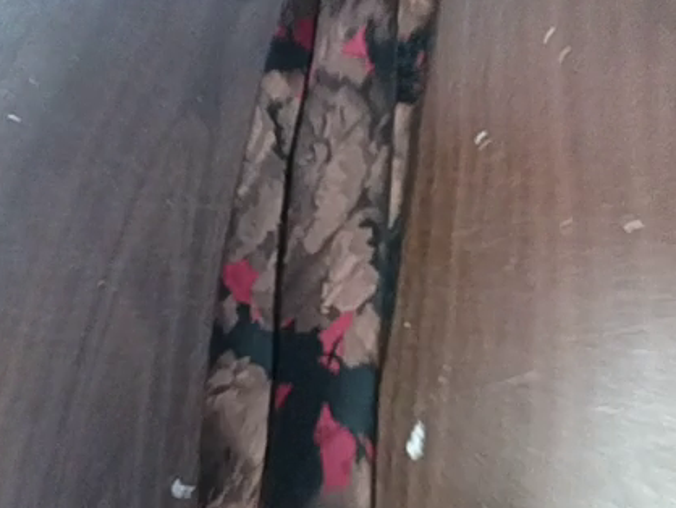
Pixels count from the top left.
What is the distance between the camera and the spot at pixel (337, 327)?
It's about 15.2 centimeters away.
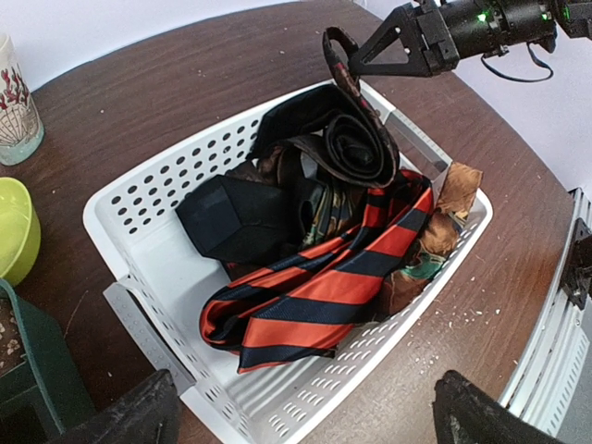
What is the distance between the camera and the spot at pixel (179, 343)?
It's about 20.7 centimeters away.
